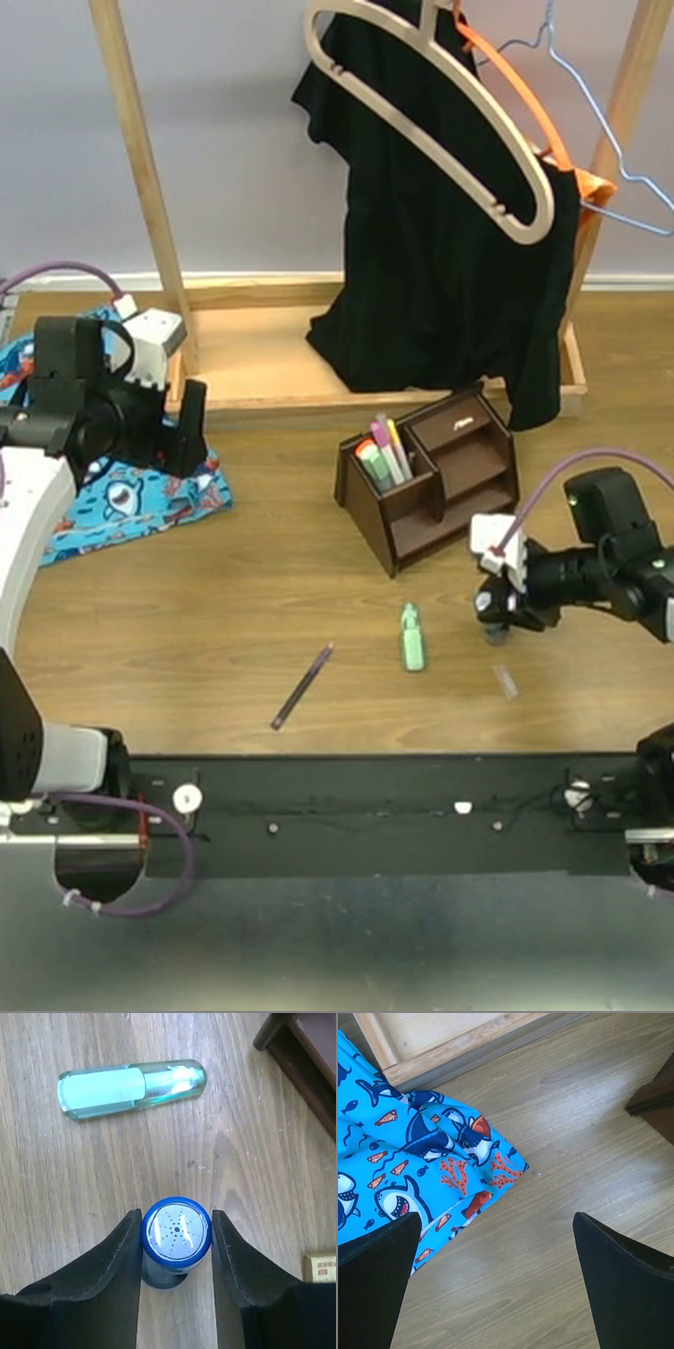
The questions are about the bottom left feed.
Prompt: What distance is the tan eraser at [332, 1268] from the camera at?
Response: about 20.9 cm

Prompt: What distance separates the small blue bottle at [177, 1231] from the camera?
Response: about 13.2 cm

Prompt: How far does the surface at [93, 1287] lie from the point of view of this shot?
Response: about 7.7 cm

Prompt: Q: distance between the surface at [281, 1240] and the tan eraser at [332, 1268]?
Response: about 3.3 cm

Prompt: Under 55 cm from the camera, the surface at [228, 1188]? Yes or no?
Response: yes

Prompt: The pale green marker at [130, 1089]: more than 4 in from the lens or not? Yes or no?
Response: yes

